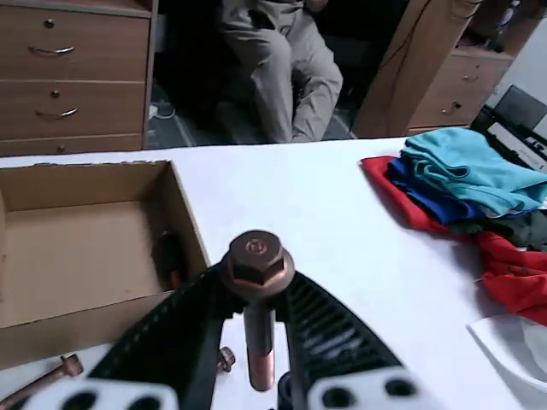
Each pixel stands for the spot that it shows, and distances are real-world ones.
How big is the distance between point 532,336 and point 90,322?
15.67 inches

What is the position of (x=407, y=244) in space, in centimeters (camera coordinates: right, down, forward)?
(16.0, 4.8, 46.2)

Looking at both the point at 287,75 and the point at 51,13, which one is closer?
the point at 51,13

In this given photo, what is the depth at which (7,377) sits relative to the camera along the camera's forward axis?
25.9cm

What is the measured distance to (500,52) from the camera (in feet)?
5.588

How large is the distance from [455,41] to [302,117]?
2.136ft

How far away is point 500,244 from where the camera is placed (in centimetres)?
42.6

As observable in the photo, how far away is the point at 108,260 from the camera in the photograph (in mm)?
343

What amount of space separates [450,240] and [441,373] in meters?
0.187

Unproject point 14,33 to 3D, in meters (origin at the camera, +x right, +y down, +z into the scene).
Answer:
(-0.605, -0.398, 0.897)

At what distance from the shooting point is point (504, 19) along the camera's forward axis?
5.135 ft

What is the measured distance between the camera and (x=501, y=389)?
35.1cm

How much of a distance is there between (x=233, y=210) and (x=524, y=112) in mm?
2202

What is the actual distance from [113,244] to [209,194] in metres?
0.123

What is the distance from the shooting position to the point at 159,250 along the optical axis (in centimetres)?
35.7

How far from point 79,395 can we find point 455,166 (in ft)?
1.595

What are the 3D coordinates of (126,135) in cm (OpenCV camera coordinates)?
(-45.9, -21.6, 121.3)

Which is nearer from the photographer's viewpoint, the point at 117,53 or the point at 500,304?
the point at 500,304

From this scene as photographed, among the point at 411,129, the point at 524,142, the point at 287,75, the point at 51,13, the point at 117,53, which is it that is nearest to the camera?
the point at 51,13

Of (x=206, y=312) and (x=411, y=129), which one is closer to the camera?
(x=206, y=312)

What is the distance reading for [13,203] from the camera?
340 millimetres

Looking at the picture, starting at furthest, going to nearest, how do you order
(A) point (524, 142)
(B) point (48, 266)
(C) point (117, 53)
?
(A) point (524, 142) → (C) point (117, 53) → (B) point (48, 266)

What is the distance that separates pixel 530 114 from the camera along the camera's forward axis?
2043 millimetres
